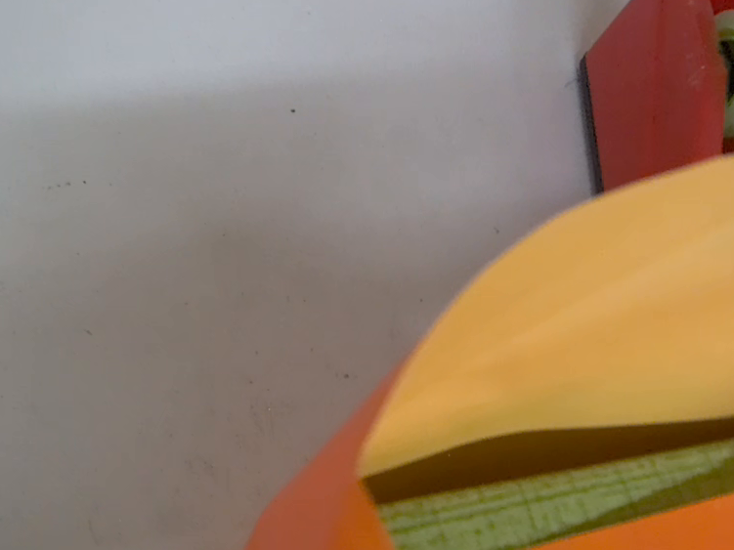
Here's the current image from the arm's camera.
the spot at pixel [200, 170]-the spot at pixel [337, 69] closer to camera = The spot at pixel [200, 170].
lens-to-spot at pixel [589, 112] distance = 0.347 m.
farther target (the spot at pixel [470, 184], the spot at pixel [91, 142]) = The spot at pixel [470, 184].
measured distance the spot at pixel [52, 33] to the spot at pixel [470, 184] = 0.197 m.
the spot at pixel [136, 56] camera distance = 0.285 m.
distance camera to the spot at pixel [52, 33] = 0.277 m.
